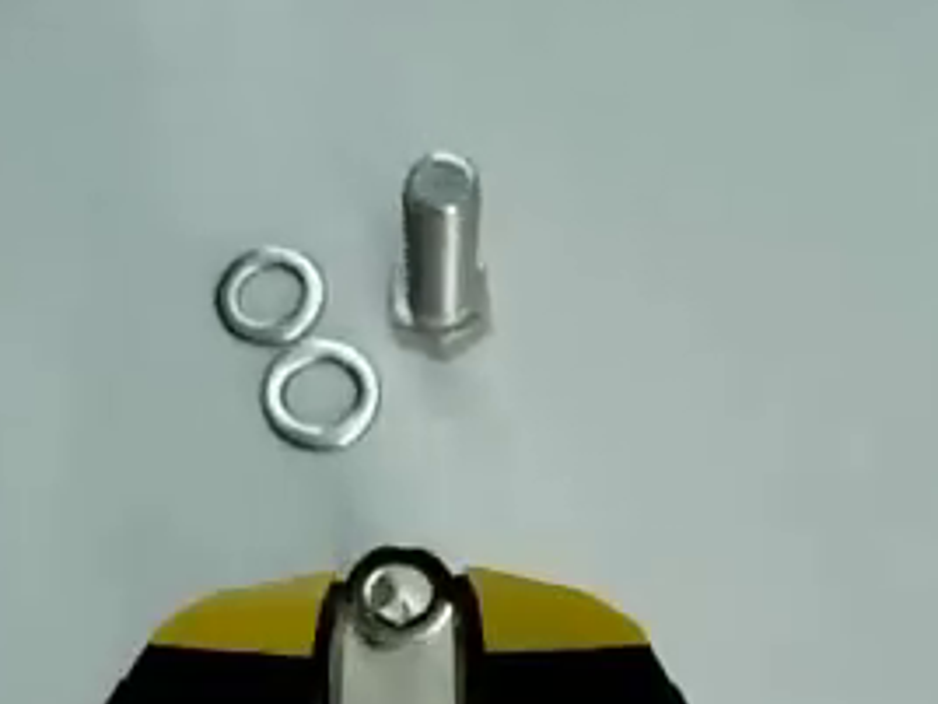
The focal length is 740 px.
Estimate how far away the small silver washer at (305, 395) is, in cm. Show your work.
Physical size ≈ 3.4 cm
Opposite edges: (264, 395), (376, 395)
Apparent size = 376 − 264 = 112 px
Depth = focal length × physical size ÷ apparent size = 740 × 3.4 ÷ 112 = 22.5 cm
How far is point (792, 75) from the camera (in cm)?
29.0
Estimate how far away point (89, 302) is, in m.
0.246
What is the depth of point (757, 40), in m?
0.304
